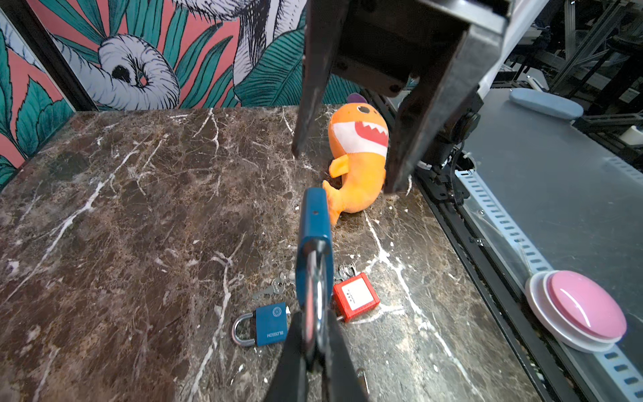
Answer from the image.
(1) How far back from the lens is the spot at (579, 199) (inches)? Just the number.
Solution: 16.4
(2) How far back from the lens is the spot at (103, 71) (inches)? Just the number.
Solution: 21.1
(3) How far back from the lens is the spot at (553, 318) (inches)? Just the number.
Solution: 10.5
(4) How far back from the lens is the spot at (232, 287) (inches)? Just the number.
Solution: 11.5
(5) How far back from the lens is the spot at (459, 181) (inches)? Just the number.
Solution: 16.7
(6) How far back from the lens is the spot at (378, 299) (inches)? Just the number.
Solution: 10.7
